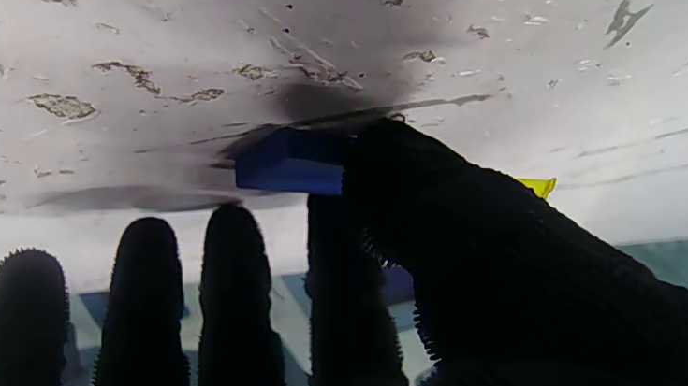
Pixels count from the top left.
The camera is separated from the point at (289, 288) by 0.51 m.
The camera is separated from the point at (649, 122) by 0.12 m.
The camera is separated from the point at (225, 166) by 0.10 m.
The camera is separated from the point at (433, 250) by 0.06 m.
The camera is separated from the point at (476, 140) by 0.11 m.
The camera is separated from the blue domino seen at (288, 162) by 0.09 m.
The photo places the point at (674, 312) at a depth of 0.05 m.
From the viewpoint of this photo, the point at (224, 164) is 0.10 m away.
